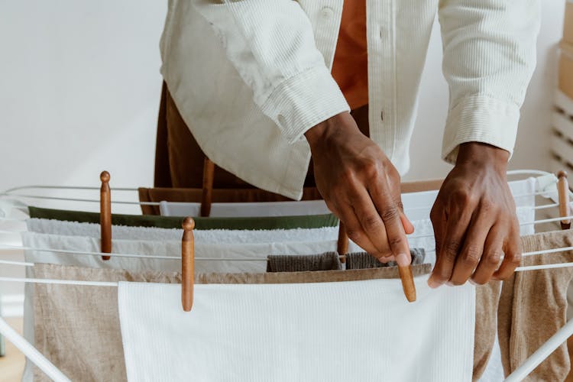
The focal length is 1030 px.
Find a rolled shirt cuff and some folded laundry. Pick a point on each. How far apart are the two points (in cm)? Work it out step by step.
Rolled shirt cuff: at (305, 102), depth ≈ 121.6 cm
Folded laundry: at (298, 332), depth ≈ 126.1 cm
Difference in the image plane ≈ 27.7 cm
Depth difference = 126.1 - 121.6 = 4.5 cm
Total distance = √(difference in the image plane² + depth difference²) = √(27.7² + 4.5²) = 28.1 cm
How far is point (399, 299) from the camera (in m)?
1.249
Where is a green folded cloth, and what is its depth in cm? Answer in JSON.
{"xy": [198, 222], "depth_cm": 148.6}
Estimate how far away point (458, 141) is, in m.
1.264
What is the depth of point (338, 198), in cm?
115.7
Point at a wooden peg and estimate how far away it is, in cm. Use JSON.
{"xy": [187, 264], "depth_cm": 122.0}
